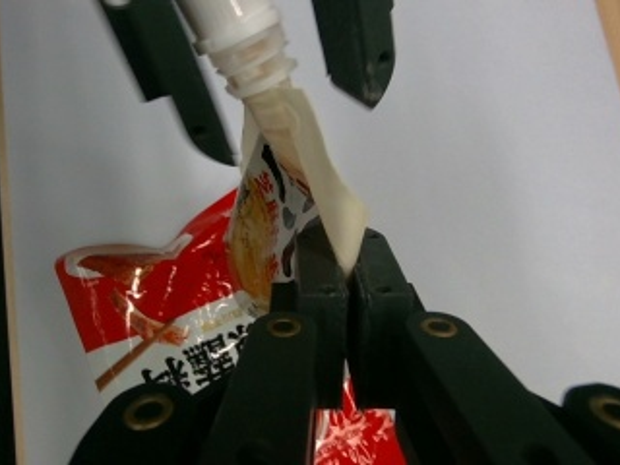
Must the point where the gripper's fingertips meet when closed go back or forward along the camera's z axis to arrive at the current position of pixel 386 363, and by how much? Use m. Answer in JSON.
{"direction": "back", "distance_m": 0.036}

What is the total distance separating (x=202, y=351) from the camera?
25.4 centimetres

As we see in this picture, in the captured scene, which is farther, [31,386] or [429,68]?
[429,68]

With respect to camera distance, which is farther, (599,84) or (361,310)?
(599,84)

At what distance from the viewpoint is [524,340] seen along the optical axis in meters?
0.315

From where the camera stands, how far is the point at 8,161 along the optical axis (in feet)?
0.841

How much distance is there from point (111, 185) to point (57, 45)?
4.09 inches

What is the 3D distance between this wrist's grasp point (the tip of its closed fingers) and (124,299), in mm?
169

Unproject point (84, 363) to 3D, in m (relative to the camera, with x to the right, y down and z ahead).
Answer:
(-0.134, 0.077, 0.245)

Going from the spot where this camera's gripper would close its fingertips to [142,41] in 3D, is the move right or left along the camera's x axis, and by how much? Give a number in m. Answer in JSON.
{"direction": "left", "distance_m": 0.038}

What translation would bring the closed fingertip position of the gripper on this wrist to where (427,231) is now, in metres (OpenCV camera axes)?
(0.080, -0.007, 0.202)

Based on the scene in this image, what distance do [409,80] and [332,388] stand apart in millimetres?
309

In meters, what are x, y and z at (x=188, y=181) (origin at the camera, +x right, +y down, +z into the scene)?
(-0.081, -0.034, 0.280)

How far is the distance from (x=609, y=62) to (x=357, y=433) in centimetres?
39.5

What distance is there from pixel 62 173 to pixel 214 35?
23.0cm

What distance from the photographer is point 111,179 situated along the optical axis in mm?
268

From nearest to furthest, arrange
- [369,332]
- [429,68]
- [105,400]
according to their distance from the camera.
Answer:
1. [369,332]
2. [105,400]
3. [429,68]

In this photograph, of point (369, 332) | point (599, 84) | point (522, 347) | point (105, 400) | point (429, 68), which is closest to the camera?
point (369, 332)

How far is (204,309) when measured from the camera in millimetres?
252

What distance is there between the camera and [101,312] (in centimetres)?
23.7

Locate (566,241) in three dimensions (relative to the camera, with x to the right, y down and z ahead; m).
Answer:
(0.207, 0.007, 0.341)

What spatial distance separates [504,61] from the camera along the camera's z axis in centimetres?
36.2

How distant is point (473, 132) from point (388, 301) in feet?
1.003

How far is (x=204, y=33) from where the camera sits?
0.079m

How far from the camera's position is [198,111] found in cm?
8.8

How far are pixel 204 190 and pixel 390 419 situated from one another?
194 millimetres

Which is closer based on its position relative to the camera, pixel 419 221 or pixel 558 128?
pixel 419 221
